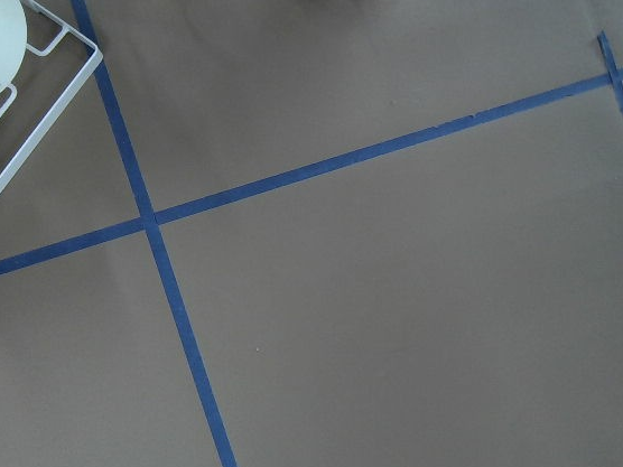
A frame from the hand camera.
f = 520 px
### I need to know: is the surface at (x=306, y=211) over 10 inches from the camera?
yes

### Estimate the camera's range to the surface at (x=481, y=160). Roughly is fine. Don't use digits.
seventeen inches

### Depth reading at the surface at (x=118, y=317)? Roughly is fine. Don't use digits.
fifteen inches

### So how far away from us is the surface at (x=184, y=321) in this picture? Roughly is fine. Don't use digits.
fifteen inches

